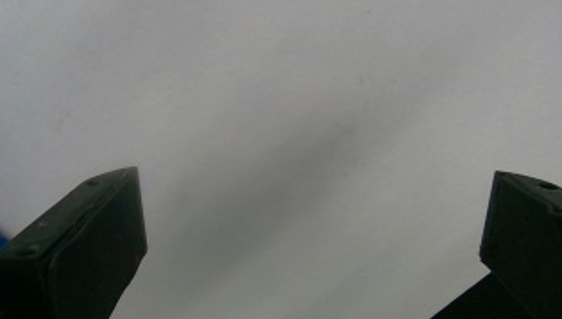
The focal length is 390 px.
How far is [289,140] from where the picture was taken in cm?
14.9

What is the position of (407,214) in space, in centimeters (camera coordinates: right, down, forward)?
(5.2, 2.2, 16.0)

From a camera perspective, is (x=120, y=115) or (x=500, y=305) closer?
(x=120, y=115)

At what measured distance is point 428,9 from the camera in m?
0.140

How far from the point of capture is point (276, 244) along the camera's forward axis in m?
0.160

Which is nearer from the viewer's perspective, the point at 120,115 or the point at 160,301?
the point at 120,115

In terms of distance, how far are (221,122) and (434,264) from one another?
0.108 m

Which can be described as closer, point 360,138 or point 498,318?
point 360,138

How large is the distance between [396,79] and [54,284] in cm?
12.6

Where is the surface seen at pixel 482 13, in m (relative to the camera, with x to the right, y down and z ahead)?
(0.073, -0.053, 0.141)

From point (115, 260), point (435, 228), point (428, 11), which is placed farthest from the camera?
point (435, 228)

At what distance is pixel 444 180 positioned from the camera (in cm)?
15.7

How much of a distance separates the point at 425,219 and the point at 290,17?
3.80 inches

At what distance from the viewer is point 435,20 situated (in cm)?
14.1

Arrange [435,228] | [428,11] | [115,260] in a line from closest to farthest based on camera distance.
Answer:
[115,260], [428,11], [435,228]

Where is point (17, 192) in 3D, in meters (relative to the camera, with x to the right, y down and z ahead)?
(-0.103, 0.013, 0.148)

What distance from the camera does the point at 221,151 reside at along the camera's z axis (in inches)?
5.86

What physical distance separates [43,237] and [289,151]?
0.320ft

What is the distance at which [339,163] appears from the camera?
0.153 metres

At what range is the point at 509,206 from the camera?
85mm

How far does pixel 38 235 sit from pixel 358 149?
114mm

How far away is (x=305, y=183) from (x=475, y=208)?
72 mm

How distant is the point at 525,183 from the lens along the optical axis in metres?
0.083
